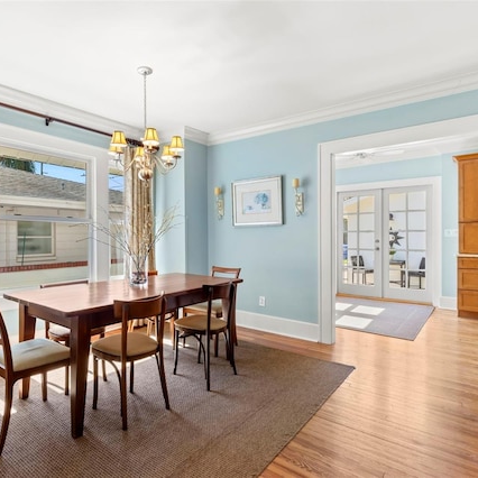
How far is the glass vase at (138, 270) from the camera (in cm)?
322.9
